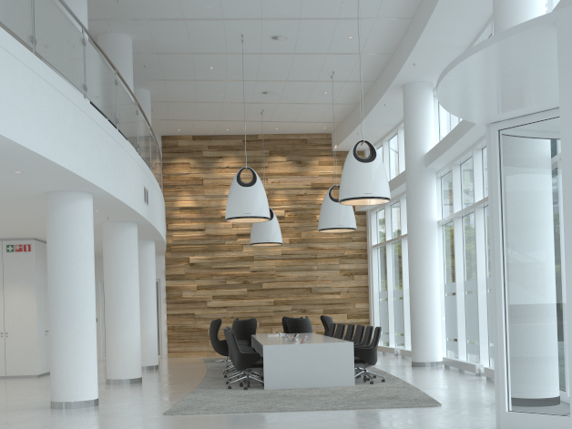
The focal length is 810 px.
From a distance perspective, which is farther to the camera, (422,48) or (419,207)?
(419,207)

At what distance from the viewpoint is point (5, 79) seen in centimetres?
839

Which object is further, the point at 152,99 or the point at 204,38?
the point at 152,99

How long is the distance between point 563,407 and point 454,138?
27.4ft

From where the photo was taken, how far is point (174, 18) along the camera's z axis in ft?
50.3

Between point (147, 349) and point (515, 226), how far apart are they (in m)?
12.7

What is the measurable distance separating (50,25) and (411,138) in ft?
31.0

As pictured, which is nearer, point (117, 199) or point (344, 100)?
point (117, 199)

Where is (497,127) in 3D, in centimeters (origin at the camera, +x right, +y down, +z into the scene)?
(214, -87, 819)

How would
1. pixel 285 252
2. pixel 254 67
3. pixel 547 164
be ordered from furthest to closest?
pixel 285 252
pixel 254 67
pixel 547 164

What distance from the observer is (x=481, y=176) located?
596 inches

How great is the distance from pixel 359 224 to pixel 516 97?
692 inches

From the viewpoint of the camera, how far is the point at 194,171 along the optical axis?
2480 centimetres

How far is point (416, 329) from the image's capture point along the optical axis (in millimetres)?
17159

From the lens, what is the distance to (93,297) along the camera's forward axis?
11817 mm

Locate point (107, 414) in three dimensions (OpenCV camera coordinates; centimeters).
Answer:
(-234, 263, 1051)

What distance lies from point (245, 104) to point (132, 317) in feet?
26.1

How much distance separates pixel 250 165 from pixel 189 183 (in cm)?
192

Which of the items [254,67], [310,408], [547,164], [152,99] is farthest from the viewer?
[152,99]

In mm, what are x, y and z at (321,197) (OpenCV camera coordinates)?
(1078, -517, 24862)

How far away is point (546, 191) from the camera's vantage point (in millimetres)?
7743

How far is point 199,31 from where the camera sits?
1601 centimetres

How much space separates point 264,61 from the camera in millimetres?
17931
